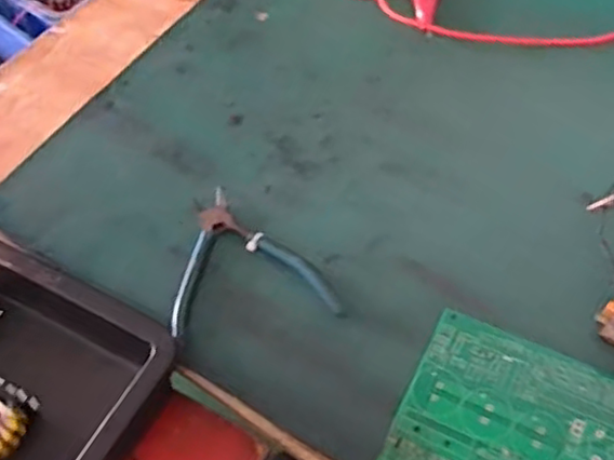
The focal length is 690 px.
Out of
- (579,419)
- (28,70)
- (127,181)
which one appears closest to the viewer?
(579,419)

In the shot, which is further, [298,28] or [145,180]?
[298,28]

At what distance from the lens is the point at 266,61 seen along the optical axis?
2.176 ft

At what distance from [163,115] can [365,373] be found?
0.306 meters

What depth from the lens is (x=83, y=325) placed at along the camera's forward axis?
0.568m

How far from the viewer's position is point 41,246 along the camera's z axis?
0.563 metres

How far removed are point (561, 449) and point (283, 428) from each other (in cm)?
18.5

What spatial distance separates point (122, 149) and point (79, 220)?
8.0 cm

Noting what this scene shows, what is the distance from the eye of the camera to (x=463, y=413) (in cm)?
46.6

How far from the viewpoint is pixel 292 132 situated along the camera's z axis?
0.610 meters

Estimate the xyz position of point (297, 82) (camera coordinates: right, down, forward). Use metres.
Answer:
(-0.008, -0.136, 0.643)

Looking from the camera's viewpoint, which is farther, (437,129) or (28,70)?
(28,70)

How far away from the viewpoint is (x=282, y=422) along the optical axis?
0.475 metres

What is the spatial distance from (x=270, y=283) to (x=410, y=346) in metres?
0.116

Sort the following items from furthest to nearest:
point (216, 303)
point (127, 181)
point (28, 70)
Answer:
point (28, 70) → point (127, 181) → point (216, 303)

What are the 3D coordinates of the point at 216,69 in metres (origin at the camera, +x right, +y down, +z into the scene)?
(-0.085, -0.152, 0.660)

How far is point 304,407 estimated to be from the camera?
47.7 centimetres

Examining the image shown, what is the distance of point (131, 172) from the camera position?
0.593m

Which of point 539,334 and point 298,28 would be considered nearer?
point 539,334

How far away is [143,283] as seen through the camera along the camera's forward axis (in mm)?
535

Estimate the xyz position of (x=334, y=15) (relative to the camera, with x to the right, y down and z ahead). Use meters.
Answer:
(0.027, -0.212, 0.689)

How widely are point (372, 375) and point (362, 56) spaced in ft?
1.034

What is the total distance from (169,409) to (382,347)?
166 mm
